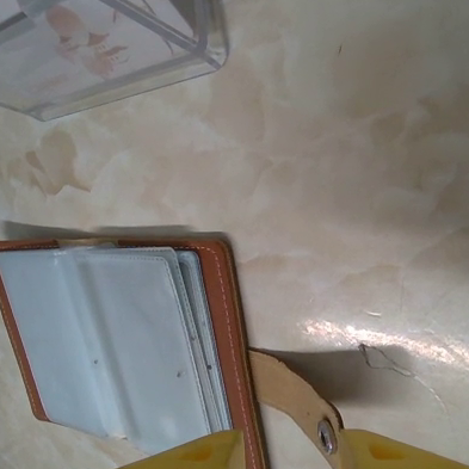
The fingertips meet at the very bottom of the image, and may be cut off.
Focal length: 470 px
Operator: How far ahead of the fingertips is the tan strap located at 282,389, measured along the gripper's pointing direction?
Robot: About 6.4 centimetres, forward only.
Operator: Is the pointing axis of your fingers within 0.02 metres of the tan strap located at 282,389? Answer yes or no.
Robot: No.
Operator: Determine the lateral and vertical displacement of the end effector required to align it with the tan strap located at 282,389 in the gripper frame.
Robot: It's 0.3 centimetres to the left and 3.7 centimetres down in the gripper's frame.
